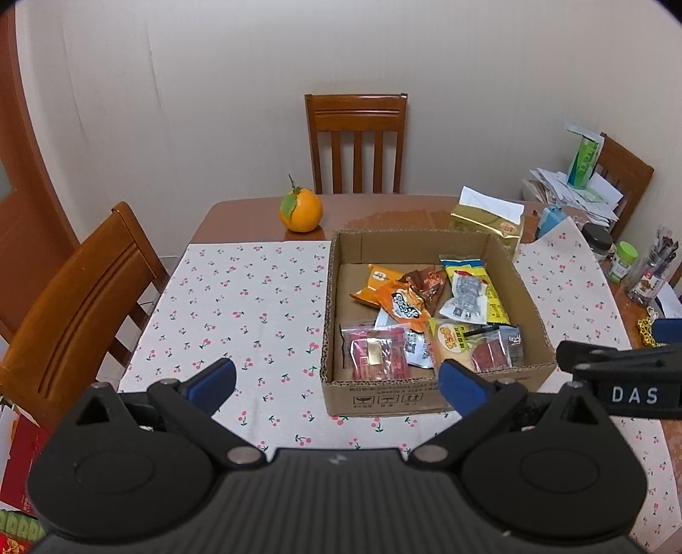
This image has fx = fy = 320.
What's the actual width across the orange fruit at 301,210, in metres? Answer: 0.077 m.
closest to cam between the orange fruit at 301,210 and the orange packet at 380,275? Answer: The orange packet.
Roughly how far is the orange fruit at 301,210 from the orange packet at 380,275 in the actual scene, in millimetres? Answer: 207 mm.
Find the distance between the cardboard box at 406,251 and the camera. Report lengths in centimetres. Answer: 48.1 cm.
